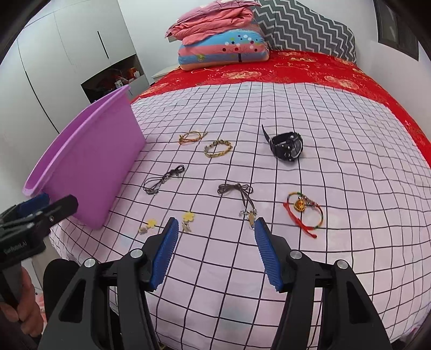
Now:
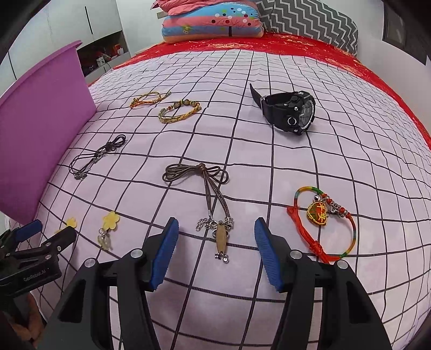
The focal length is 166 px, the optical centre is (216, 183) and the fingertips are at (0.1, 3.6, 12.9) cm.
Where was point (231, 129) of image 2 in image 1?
[252, 161]
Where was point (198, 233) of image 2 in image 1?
[240, 217]
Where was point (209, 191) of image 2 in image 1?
[243, 197]
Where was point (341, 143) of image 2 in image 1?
[321, 163]
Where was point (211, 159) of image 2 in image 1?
[243, 180]
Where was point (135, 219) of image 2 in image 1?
[205, 214]
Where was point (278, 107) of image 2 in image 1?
[279, 146]
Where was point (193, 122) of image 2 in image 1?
[229, 157]
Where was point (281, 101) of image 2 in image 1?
[281, 141]
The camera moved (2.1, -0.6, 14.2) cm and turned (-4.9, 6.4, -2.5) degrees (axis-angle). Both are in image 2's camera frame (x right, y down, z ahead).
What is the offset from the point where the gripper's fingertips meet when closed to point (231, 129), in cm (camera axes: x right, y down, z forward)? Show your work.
Same point in image 1: (252, 161)
Lens distortion: too large to triangulate
Depth by eye ≈ 19.2 cm
Right of the camera ≈ 1.8 cm
Down from the camera ≈ -6.5 cm
From the fingertips = (right, down, depth) - fingertips = (1.8, -6.5, 19.2) - (0.1, 3.6, 12.9) = (1.7, -10.1, 6.3) cm
Between the fingers? no
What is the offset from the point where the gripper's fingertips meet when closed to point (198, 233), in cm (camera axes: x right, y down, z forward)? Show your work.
Same point in image 1: (240, 217)
Lens distortion: small
Corrected for the turn = (240, 217) rotated by (4.9, -6.4, 2.5) degrees = (220, 203)
Parallax in y = 203 - 233 = -30 px
Pixels from centre = 203 - 183 = 20 px
Depth = (focal length · move down - pixels from centre · move ahead) / parallax = (166 · (-0.6) - 20 · 14.2) / (-30) = (-99.6 - 284) / (-30) = -383.6 / (-30) = 12.8 cm
Right of the camera = (x - centre x) · depth / focal length = (198 - 216) · 12.8 / 166 = -1.4 cm
Down from the camera = (y - centre y) · depth / focal length = (233 - 183) · 12.8 / 166 = 3.9 cm
From the fingertips = (right, down, depth) - fingertips = (-1.4, 3.9, 12.8) - (0.1, 3.6, 12.9) = (-1.5, 0.3, -0.1) cm
Between the fingers? yes
